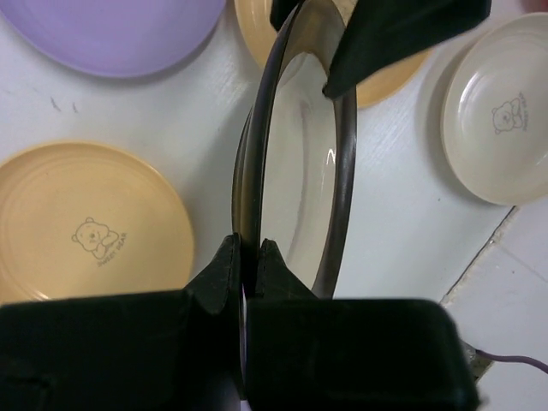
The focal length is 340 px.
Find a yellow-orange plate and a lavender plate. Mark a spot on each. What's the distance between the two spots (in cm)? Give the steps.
Yellow-orange plate: pixel (387, 77), depth ≈ 33.7 cm
Lavender plate: pixel (99, 38), depth ≈ 29.1 cm
Offset in the image plane ≈ 26.7 cm
Depth offset = 33.7 - 29.1 = 4.6 cm
Total distance = sqrt(offset in the image plane^2 + depth offset^2) = sqrt(26.7^2 + 4.6^2) = 27.1 cm
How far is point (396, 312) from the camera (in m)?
0.033
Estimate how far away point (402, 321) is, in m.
0.033
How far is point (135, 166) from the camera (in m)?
0.316
